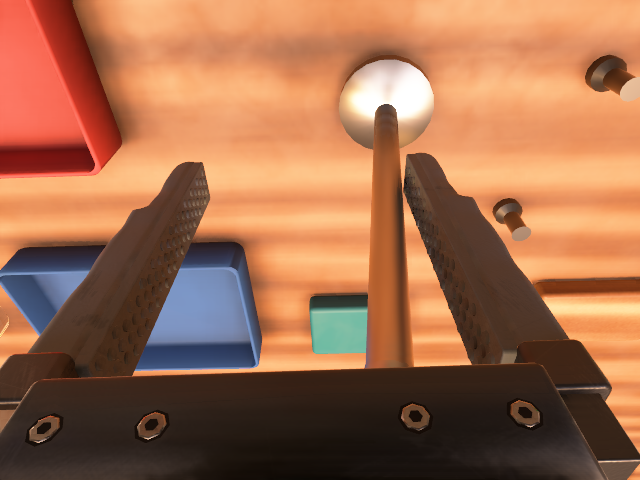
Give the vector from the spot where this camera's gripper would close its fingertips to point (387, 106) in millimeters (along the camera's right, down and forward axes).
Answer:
(41, -44, 45)

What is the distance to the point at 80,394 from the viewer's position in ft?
0.202

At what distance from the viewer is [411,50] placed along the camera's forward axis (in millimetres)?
215

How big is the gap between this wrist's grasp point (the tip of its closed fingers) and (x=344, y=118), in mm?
78

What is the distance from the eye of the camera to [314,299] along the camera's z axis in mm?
328

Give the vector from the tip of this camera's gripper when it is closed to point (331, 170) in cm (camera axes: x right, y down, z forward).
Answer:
(1.3, -1.9, 9.4)

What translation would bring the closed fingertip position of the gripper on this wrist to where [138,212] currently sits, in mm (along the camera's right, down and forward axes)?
(-51, 17, -38)

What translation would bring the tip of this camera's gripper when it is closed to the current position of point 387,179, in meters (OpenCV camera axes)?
(0.032, 0.003, -0.010)

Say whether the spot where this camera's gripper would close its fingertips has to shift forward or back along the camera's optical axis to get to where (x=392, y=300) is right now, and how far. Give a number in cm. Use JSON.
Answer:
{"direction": "back", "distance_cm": 5.7}

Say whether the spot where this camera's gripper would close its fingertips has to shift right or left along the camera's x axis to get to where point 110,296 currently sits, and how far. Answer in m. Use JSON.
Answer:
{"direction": "left", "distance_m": 0.043}

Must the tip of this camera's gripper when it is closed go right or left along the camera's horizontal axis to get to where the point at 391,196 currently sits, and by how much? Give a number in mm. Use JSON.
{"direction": "right", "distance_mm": 32}

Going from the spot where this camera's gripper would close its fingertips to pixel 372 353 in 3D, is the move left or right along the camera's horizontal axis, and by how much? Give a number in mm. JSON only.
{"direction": "right", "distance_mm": 19}

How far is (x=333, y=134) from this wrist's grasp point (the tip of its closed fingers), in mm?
88

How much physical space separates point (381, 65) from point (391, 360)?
164 mm

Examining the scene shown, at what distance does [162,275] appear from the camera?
0.383ft

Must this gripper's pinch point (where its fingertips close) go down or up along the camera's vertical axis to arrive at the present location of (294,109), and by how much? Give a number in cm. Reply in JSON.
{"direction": "up", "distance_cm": 5.0}

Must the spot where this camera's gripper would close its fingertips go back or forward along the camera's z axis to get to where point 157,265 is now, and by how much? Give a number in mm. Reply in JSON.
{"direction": "back", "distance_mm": 52}

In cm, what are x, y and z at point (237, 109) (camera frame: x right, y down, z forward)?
(-4.8, -7.6, 23.5)
